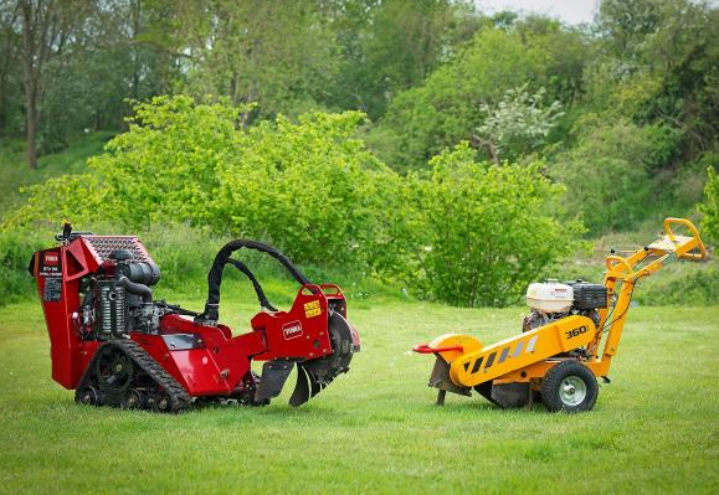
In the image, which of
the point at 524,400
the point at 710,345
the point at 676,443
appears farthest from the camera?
the point at 710,345

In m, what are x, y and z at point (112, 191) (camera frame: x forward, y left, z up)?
(31.37, 6.41, 1.45)

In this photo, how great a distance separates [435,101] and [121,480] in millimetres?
52365

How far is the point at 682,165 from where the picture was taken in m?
54.0

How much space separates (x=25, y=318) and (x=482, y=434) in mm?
13246

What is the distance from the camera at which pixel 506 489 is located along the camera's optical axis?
9.05 metres

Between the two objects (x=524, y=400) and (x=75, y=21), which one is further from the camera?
(x=75, y=21)

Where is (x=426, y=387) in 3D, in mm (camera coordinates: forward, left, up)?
(14854, -824, -1725)

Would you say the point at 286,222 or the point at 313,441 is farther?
the point at 286,222

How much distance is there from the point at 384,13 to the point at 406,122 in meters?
9.28

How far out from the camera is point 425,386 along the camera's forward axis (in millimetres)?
14971

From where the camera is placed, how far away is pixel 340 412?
41.9ft

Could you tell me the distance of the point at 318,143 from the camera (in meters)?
30.9

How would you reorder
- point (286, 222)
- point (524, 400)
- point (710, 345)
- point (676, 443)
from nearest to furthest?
point (676, 443) → point (524, 400) → point (710, 345) → point (286, 222)

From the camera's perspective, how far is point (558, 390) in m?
12.5

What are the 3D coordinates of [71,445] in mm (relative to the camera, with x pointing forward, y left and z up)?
(10648, 2538, -1750)

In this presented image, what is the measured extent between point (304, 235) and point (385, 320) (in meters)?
6.11

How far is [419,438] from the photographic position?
11.1 metres

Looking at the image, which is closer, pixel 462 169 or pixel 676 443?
pixel 676 443

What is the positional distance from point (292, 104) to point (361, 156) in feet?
98.0

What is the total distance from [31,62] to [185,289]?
3730 centimetres

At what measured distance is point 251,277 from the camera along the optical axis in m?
13.5

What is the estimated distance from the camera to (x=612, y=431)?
1130 cm
